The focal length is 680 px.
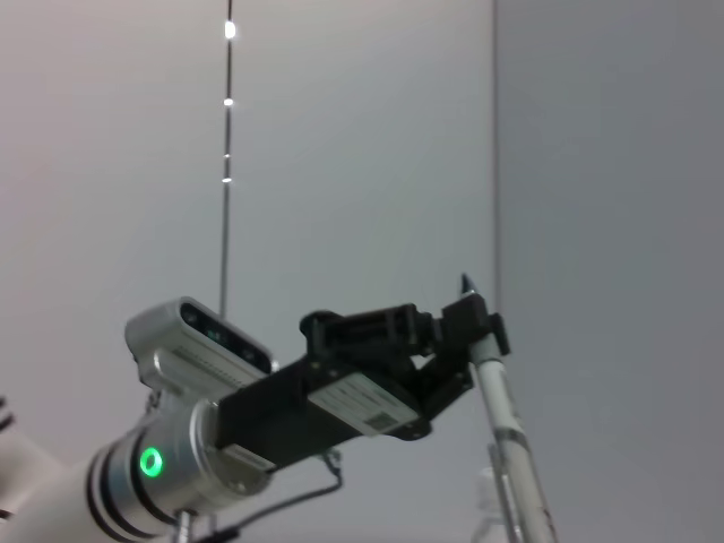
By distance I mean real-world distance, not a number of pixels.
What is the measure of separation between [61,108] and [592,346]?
0.638 metres

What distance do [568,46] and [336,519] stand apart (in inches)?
24.04

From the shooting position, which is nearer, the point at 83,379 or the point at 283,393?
the point at 283,393

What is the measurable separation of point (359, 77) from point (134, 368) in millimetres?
445

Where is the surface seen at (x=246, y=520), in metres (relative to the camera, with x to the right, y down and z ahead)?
(-0.140, 0.282, 0.785)

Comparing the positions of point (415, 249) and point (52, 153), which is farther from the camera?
point (415, 249)

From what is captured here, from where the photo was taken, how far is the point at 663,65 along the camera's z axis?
0.652m

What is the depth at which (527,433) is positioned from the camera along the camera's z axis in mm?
819

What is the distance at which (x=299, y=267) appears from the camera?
83.5 centimetres

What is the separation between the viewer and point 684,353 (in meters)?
0.616

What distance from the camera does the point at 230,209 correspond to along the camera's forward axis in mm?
820

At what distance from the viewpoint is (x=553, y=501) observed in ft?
2.517

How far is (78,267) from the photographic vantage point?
2.509ft

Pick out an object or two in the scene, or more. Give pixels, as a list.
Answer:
- pen (515, 441)

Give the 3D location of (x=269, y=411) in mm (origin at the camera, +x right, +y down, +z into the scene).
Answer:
(-49, 68, 338)

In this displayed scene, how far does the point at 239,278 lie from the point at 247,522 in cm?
27.8

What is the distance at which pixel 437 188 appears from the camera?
0.884 m

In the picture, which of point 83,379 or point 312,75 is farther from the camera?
point 312,75
